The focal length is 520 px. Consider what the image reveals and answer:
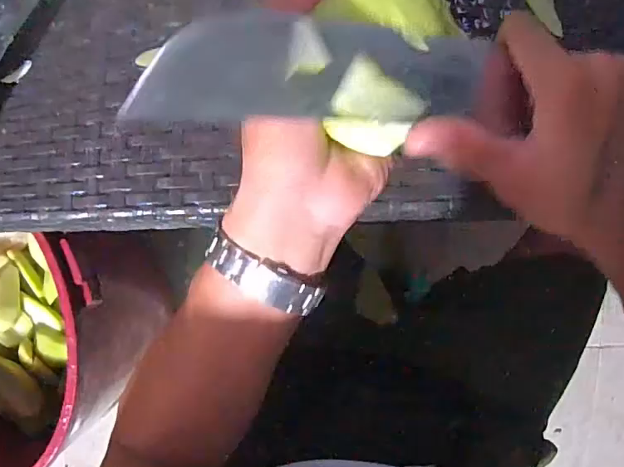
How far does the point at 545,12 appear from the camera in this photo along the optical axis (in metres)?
0.323

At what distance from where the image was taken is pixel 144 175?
12.71 inches

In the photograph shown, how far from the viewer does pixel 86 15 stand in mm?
331

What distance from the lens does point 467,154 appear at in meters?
0.210

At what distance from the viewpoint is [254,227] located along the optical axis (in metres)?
0.258

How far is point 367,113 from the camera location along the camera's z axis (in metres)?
0.195
